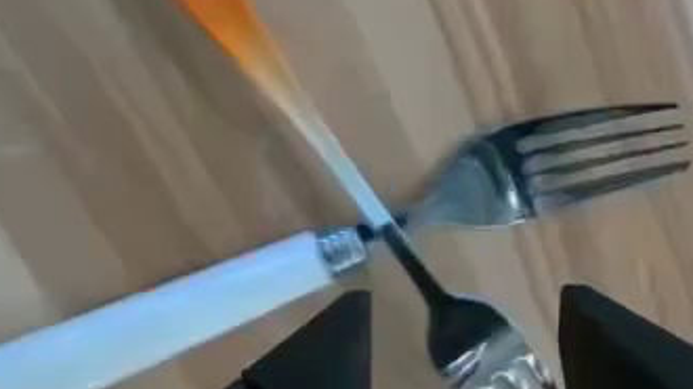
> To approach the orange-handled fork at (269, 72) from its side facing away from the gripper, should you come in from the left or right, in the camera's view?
left
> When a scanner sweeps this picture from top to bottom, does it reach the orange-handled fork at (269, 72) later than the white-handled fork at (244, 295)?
no
